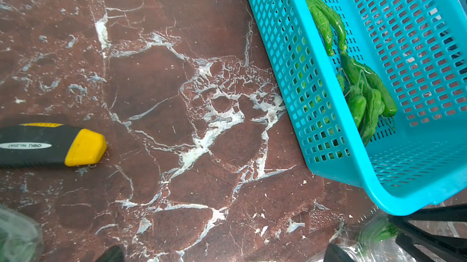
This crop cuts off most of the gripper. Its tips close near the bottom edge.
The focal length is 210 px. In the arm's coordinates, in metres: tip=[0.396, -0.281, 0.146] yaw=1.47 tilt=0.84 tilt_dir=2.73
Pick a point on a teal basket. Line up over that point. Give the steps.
Teal basket: pixel (452, 134)
Going straight down, the gripper lands at: (182, 228)
Gap right in the picture: about 0.342 m
Gap up in the picture: about 0.105 m
Picture right, in the arm's axes = (cos(yaw), sin(yaw)) = (cos(1.47), sin(1.47)) = (0.101, 0.995)
Picture up, in the arm's axes = (-sin(yaw), cos(yaw)) = (-0.995, 0.101)
Move = gap right * picture right + gap up * picture up = 0.342 * (0.101, 0.995) + 0.105 * (-0.995, 0.101) = (-0.070, 0.351) m
New position = tip + move = (0.396, -0.281) + (-0.070, 0.351) = (0.326, 0.070) m
Distance to move = sqrt((-0.070)^2 + 0.351^2) = 0.358 m
Lined up already (within 0.02 m)? 0.358 >= 0.02, so no
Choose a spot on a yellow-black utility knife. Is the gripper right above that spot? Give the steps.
Yellow-black utility knife: pixel (30, 144)
Going straight down, the gripper lands at: (182, 228)
Gap right in the picture: about -0.131 m
Gap up in the picture: about 0.065 m
Picture right, in the arm's axes = (cos(yaw), sin(yaw)) = (cos(1.47), sin(1.47)) = (0.101, 0.995)
Picture up, in the arm's axes = (-sin(yaw), cos(yaw)) = (-0.995, 0.101)
Move = gap right * picture right + gap up * picture up = -0.131 * (0.101, 0.995) + 0.065 * (-0.995, 0.101) = (-0.078, -0.124) m
New position = tip + move = (0.396, -0.281) + (-0.078, -0.124) = (0.318, -0.405) m
Distance to move = sqrt((-0.078)^2 + (-0.124)^2) = 0.146 m
Lined up (within 0.02 m)? 0.146 >= 0.02, so no
